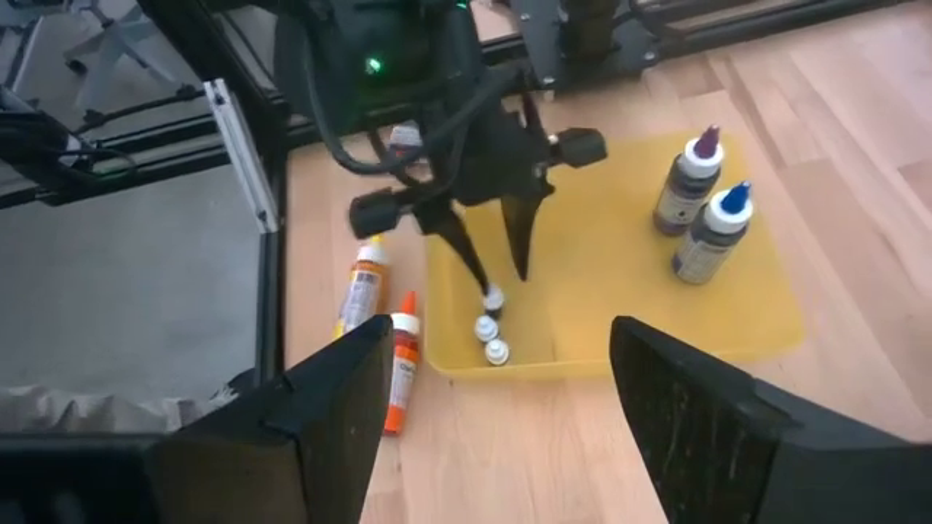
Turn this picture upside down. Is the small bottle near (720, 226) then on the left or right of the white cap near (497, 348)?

left

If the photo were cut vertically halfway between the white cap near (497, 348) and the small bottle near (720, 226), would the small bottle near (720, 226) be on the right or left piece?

right

